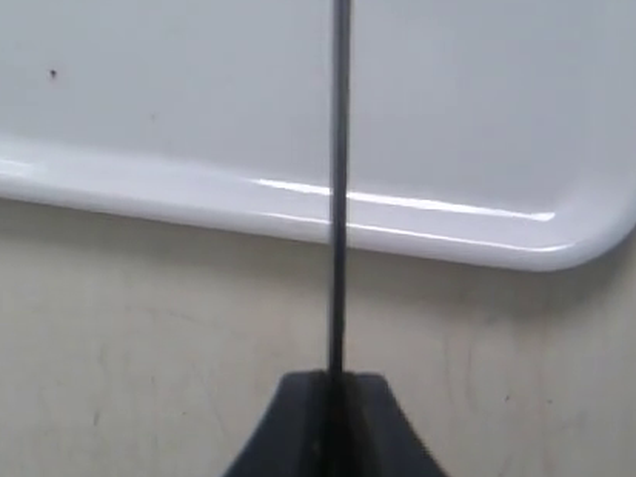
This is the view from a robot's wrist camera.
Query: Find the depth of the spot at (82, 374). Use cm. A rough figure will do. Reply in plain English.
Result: The range from the camera to the spot at (82, 374) is 24 centimeters.
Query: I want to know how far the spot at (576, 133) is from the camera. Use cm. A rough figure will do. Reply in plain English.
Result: Measured from the camera, the spot at (576, 133) is 22 centimeters away.
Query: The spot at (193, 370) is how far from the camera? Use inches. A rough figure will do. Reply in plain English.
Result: The spot at (193, 370) lies at roughly 9 inches from the camera.
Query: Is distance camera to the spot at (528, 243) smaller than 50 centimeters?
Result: yes
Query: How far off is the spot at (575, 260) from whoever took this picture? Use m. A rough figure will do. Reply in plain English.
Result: The spot at (575, 260) is at a depth of 0.21 meters.
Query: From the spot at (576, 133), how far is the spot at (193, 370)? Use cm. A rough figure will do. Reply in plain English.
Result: The 3D distance between the spot at (576, 133) and the spot at (193, 370) comes to 14 centimeters.
